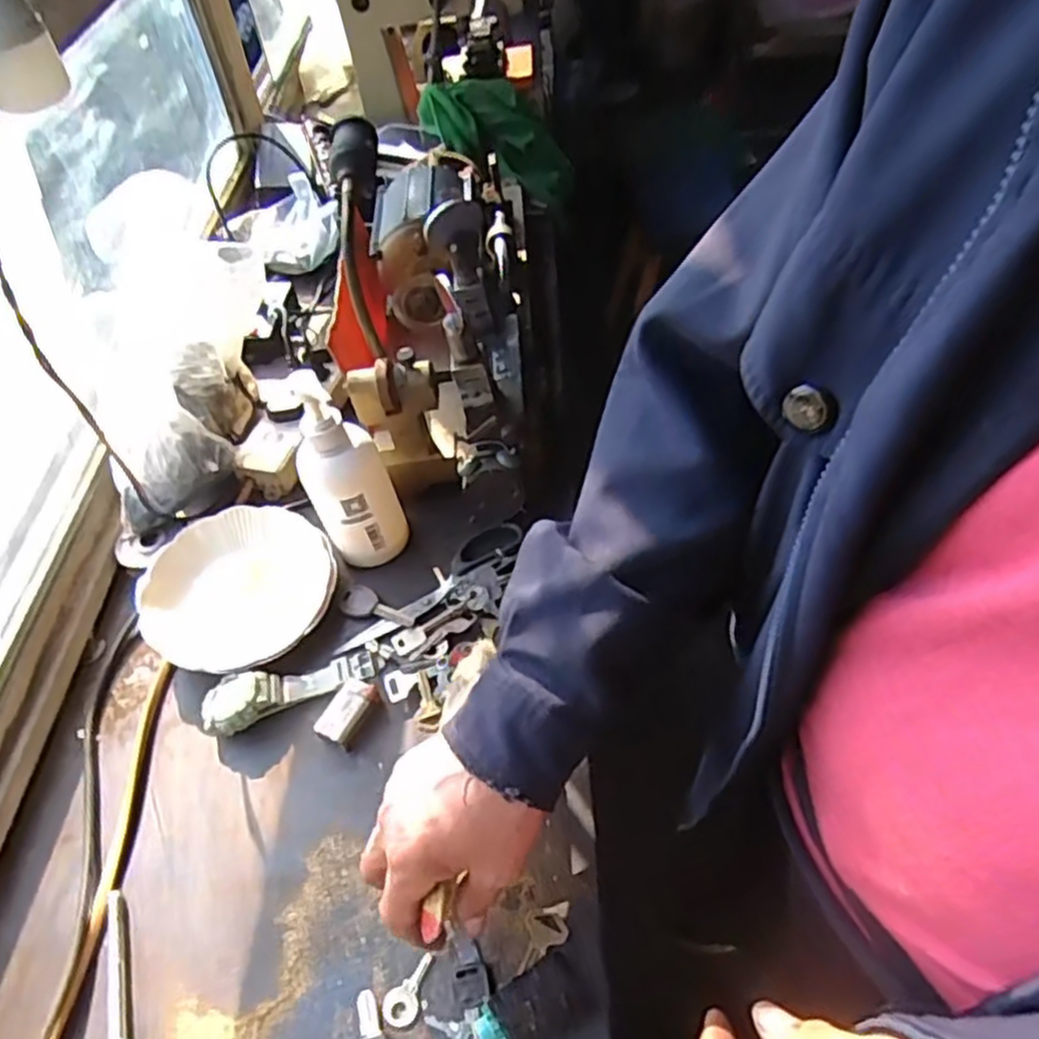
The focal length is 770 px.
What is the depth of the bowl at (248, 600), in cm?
59.9
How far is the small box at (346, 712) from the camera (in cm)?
53.4
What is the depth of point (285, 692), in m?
0.540
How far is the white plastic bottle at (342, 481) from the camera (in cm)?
57.6
